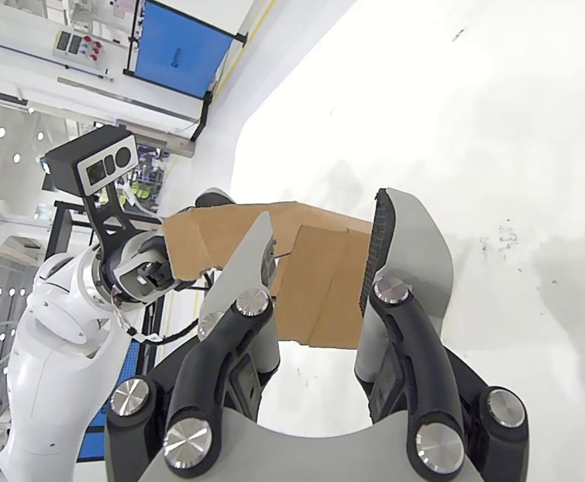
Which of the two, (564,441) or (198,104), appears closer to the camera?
(564,441)

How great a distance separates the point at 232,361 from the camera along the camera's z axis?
0.252ft

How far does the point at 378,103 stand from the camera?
1.060 ft

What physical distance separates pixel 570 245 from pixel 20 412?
0.516 m

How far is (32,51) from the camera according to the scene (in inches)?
140.48

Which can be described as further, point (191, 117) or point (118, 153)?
point (191, 117)

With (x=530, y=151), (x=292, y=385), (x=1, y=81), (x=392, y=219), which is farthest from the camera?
(x=1, y=81)

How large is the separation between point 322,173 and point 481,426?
35.8cm

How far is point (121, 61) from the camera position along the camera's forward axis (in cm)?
395.5

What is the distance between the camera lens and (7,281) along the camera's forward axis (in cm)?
535.0

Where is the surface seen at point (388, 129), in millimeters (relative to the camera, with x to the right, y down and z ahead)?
(84, -99, 303)

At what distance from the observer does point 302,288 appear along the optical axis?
19.5 centimetres

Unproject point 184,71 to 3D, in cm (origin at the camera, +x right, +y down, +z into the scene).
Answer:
(-126.6, -189.1, 388.0)

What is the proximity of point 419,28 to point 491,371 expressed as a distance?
28.0 cm

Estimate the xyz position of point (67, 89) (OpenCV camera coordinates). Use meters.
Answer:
(-2.465, -1.627, 3.789)

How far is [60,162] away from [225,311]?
0.233m

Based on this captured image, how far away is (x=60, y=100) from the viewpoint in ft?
12.935

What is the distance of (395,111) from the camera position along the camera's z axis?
0.976 ft

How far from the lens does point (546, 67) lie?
17.6 centimetres

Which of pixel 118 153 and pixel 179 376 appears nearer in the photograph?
pixel 179 376

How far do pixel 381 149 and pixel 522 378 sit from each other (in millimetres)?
214

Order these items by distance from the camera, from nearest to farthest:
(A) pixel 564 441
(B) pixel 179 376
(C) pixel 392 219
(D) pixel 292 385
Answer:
(B) pixel 179 376 < (C) pixel 392 219 < (A) pixel 564 441 < (D) pixel 292 385

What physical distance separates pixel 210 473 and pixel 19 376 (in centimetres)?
43.0
